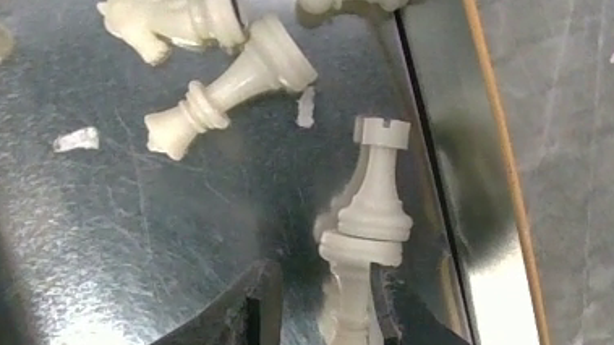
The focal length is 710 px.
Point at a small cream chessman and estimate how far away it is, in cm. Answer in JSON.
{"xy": [269, 70], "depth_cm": 15.4}
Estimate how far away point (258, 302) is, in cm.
13.1
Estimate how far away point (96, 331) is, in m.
0.170
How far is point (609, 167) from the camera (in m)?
0.193
